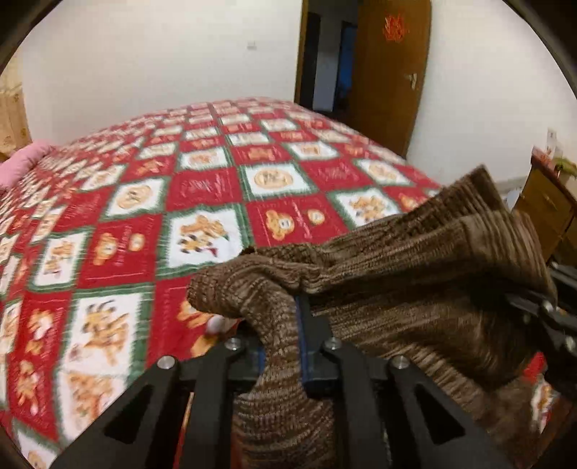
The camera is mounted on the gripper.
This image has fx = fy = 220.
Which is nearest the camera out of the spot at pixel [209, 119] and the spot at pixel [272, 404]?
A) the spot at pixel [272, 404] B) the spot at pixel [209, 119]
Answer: A
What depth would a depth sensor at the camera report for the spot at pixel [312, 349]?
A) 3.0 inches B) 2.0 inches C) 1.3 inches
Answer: A
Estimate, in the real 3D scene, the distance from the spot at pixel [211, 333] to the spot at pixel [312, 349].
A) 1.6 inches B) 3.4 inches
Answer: B
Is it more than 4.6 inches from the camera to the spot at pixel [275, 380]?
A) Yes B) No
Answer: B
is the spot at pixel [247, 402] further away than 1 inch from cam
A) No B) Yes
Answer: B
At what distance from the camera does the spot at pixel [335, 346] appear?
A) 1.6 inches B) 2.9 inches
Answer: B
